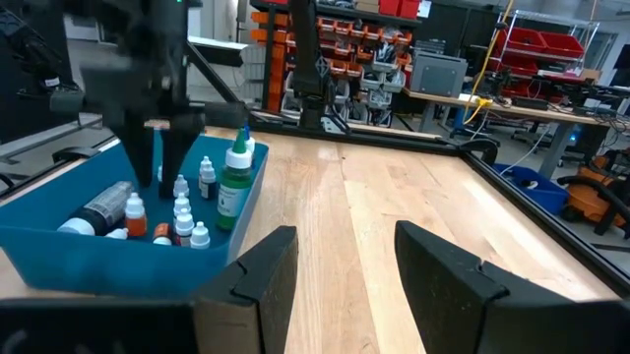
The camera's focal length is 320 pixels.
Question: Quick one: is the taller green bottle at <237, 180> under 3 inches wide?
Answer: Yep.

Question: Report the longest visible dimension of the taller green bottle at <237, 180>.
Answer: Roughly 4.6 inches.

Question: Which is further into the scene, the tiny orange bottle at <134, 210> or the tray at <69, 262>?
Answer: The tiny orange bottle lies farther out.

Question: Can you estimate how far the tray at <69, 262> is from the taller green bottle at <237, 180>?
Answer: Close to 6.4 inches.

